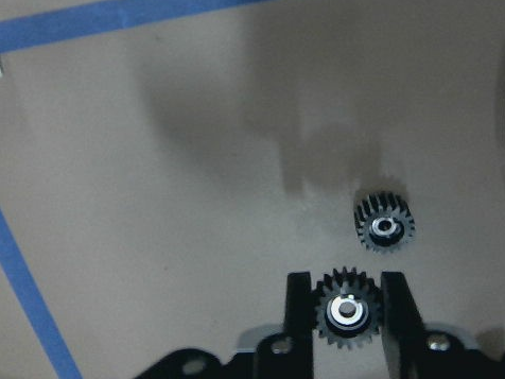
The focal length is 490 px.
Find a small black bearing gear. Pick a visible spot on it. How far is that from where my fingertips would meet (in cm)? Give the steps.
Where the fingertips would meet: at (345, 302), depth ≈ 16.0 cm
Small black bearing gear: at (383, 220), depth ≈ 18.4 cm
Ahead = object depth − fingertip depth = 18.4 − 16.0 = 2.4 cm
Right of the fingertips ≈ 1.6 cm
Down from the fingertips ≈ -2.2 cm
Distance = √(ahead² + right² + down²) = √(2.4² + 1.6² + (-2.2)²) = 3.6 cm
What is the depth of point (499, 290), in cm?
20.8
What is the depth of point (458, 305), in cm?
21.0
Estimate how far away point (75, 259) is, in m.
0.192
